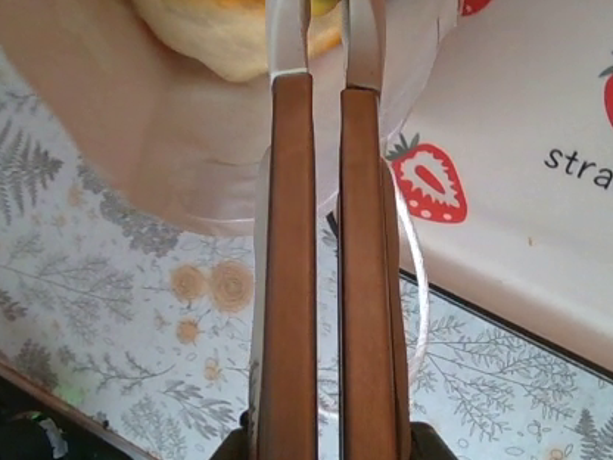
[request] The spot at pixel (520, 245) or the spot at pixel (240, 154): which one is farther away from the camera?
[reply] The spot at pixel (520, 245)
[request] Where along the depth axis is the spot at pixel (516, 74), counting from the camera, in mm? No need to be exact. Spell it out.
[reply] Three hundred fifty-three millimetres
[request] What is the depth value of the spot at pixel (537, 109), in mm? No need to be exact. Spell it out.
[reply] Three hundred forty-seven millimetres
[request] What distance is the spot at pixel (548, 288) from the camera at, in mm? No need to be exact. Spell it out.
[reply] Three hundred forty millimetres
